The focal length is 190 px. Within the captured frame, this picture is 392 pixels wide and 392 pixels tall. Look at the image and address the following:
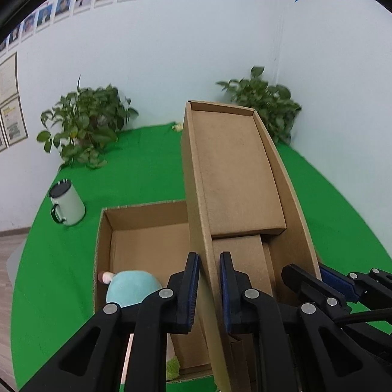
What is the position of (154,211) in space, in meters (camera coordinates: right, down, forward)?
(-0.102, 0.038, 0.446)

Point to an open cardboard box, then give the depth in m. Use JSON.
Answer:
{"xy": [151, 238], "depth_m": 0.456}

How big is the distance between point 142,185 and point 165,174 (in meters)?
0.101

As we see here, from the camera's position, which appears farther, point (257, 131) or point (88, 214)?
point (88, 214)

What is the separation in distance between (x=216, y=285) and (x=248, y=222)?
0.066 m

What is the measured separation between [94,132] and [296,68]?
42.25 inches

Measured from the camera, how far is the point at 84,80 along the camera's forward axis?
771 millimetres

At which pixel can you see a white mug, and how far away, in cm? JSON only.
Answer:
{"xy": [68, 207], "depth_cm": 45.1}

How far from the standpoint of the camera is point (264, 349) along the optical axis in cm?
4.0

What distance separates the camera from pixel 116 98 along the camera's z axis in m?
0.851

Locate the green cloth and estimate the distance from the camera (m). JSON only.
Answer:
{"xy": [60, 271], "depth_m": 0.373}

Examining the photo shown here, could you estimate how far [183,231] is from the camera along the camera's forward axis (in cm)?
47.4

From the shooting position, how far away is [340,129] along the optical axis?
1.842 feet

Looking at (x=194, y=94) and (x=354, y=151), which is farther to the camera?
(x=194, y=94)

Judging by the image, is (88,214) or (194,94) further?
(194,94)

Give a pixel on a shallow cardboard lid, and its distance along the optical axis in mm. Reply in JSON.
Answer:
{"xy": [235, 169], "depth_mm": 170}

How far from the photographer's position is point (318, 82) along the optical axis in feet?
2.001

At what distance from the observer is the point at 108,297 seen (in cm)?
25.4

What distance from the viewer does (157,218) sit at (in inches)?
18.18

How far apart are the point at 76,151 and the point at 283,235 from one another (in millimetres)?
854

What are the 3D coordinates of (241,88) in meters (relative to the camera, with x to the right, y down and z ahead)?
(0.237, -0.607, 0.894)

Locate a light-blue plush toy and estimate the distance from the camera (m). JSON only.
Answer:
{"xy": [134, 287], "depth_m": 0.277}
